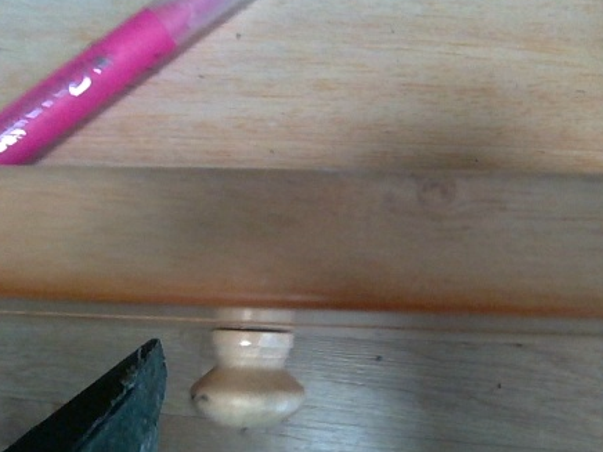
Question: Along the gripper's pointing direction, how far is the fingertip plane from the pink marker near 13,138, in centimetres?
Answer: 7.7cm.

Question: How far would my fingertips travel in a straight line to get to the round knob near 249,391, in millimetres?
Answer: 32mm.

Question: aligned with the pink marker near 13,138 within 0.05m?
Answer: No.

